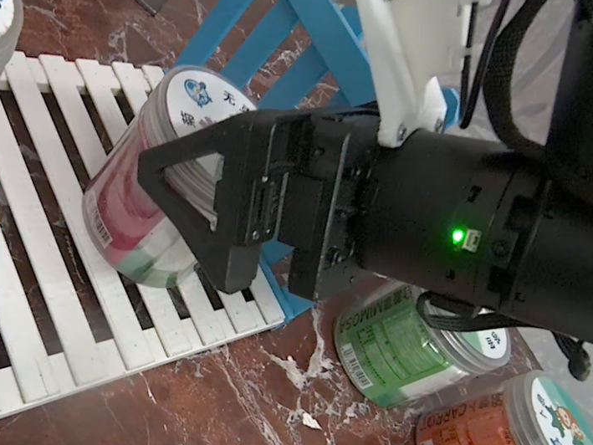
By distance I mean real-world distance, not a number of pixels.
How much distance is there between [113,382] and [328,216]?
0.492ft

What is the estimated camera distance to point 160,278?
32.5 cm

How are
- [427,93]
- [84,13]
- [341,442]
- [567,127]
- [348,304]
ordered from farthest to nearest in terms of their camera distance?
[348,304]
[84,13]
[341,442]
[427,93]
[567,127]

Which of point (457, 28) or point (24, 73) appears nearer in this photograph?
point (457, 28)

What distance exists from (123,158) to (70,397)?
0.123m

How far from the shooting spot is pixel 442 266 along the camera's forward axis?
238mm

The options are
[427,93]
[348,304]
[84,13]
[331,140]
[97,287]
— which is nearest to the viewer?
[331,140]

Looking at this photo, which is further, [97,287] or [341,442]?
[341,442]

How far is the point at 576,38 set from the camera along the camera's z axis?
18.9 centimetres

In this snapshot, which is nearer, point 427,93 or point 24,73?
point 427,93

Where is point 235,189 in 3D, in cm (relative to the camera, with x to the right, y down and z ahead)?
(-2.5, -1.2, 22.7)

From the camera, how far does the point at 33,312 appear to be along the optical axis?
0.267m

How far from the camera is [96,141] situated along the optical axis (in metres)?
0.358

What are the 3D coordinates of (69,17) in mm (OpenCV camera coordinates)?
(-180, -154, 438)

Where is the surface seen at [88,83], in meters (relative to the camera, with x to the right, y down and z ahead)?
(-0.145, -0.092, 0.383)

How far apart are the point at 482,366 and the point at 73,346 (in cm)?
28.0

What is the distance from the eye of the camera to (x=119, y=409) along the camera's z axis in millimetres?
286

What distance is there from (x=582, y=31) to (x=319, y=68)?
217 millimetres

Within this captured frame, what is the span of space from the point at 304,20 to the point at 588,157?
0.751 feet

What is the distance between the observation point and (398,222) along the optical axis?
0.792 ft

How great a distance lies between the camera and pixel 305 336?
440 mm

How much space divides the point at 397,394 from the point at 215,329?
16.4 centimetres

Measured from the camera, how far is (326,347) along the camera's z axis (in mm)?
450
